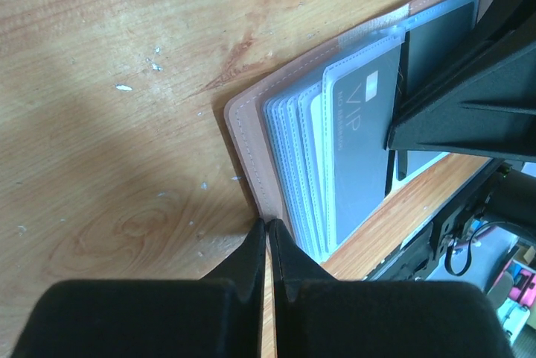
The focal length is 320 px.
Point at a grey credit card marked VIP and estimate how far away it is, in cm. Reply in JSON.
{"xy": [362, 117], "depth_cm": 14.1}
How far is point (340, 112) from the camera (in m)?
0.128
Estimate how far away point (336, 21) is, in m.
0.127
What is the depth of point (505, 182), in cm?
32.9
